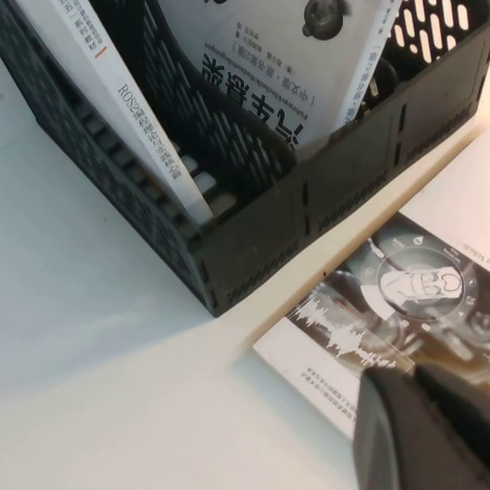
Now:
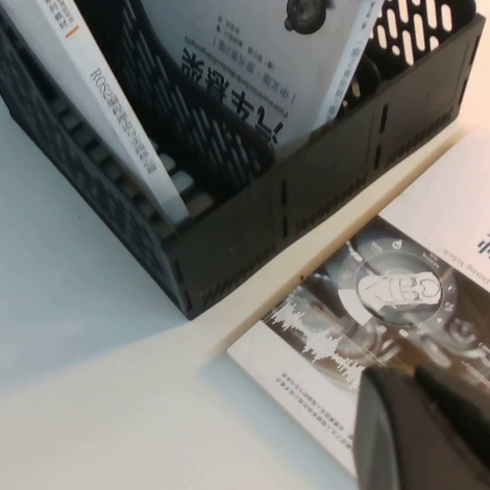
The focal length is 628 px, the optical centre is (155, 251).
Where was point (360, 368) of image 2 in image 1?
[383, 362]
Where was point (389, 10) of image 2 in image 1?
[406, 11]
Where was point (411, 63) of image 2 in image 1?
[429, 60]
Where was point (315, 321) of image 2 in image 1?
[338, 317]
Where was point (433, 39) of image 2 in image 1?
[450, 37]
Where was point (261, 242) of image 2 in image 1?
[284, 241]
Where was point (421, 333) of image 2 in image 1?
[443, 326]
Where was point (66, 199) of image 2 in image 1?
[92, 202]
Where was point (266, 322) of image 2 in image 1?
[290, 318]
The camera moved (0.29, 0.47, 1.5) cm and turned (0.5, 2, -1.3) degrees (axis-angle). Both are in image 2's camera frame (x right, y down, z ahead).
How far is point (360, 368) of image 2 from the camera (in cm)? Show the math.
Match in image 1: (383, 362)
Lens distortion: small
Without the rotation = (383, 362) rotated by (-0.5, -2, 1.3) degrees = (356, 371)
Shift in x = 356 - 360 = -4 px, too small to triangulate
Estimated depth: about 35.6 cm
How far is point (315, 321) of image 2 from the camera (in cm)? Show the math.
Match in image 1: (338, 317)
Lens distortion: small
Without the rotation = (338, 317) rotated by (-0.5, -2, 1.3) degrees = (313, 326)
Shift in y = 326 - 321 = 5 px, too small to triangulate
Estimated depth: about 37.7 cm
